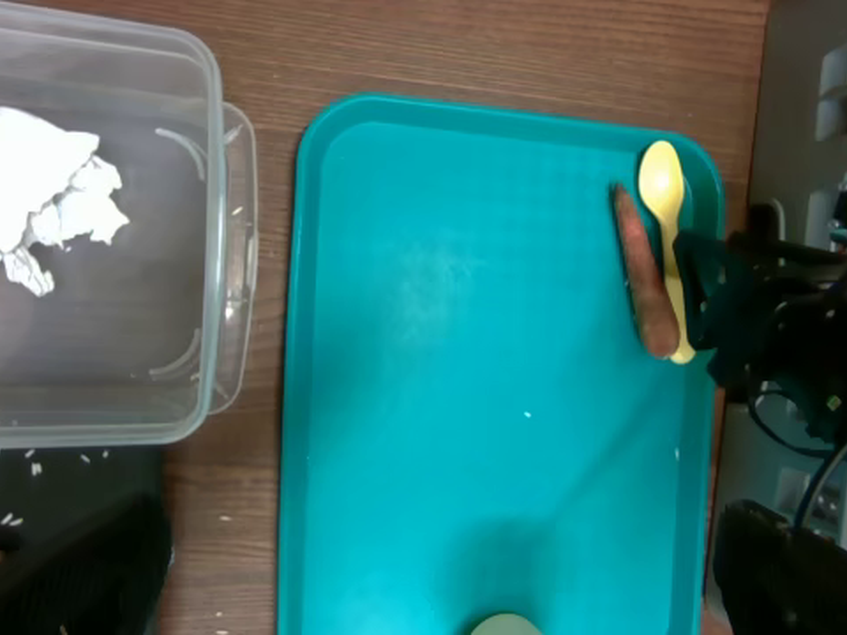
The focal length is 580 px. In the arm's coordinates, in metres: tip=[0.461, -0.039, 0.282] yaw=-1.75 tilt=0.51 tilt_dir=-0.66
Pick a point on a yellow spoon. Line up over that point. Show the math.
Yellow spoon: at (660, 168)
Going straight down, the gripper lands at: (332, 368)
Gap right in the picture ≈ 0.226 m
Gap up in the picture ≈ 0.139 m
Picture right, in the arm's axes = (cos(yaw), sin(yaw)) = (cos(-1.75), sin(-1.75)) = (-0.178, -0.984)
Picture up, in the arm's axes = (-sin(yaw), cos(yaw)) = (0.984, -0.178)
Move = gap right × picture right + gap up × picture up = 0.226 × (-0.178, -0.984) + 0.139 × (0.984, -0.178) = (0.097, -0.247) m
Target = tip + move = (0.461, -0.039) + (0.097, -0.247) = (0.558, -0.286) m
Distance to move = √(0.097² + (-0.247)²) = 0.265 m
Lined up before moving (within 0.02 m)? 0.265 ≥ 0.02, so no
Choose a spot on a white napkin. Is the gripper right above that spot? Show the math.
White napkin: at (9, 184)
Going straight down, the gripper lands at: (332, 368)
Gap right in the picture ≈ -0.164 m
Gap up in the picture ≈ 0.099 m
Picture right, in the arm's axes = (cos(yaw), sin(yaw)) = (cos(-1.75), sin(-1.75)) = (-0.178, -0.984)
Picture up, in the arm's axes = (-sin(yaw), cos(yaw)) = (0.984, -0.178)
Move = gap right × picture right + gap up × picture up = -0.164 × (-0.178, -0.984) + 0.099 × (0.984, -0.178) = (0.127, 0.144) m
Target = tip + move = (0.461, -0.039) + (0.127, 0.144) = (0.588, 0.105) m
Distance to move = √(0.127² + 0.144²) = 0.192 m
Lined up (within 0.02 m)? 0.192 ≥ 0.02, so no
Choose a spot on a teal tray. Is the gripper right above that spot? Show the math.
Teal tray: at (496, 438)
Going straight down, the gripper lands at: (332, 368)
Gap right in the picture ≈ 0.111 m
Gap up in the picture ≈ -0.050 m
Picture right, in the arm's axes = (cos(yaw), sin(yaw)) = (cos(-1.75), sin(-1.75)) = (-0.178, -0.984)
Picture up, in the arm's axes = (-sin(yaw), cos(yaw)) = (0.984, -0.178)
Move = gap right × picture right + gap up × picture up = 0.111 × (-0.178, -0.984) + (-0.050) × (0.984, -0.178) = (-0.069, -0.100) m
Target = tip + move = (0.461, -0.039) + (-0.069, -0.100) = (0.392, -0.139) m
Distance to move = √((-0.069)² + (-0.100)²) = 0.121 m
Lined up (within 0.02 m)? 0.121 ≥ 0.02, so no
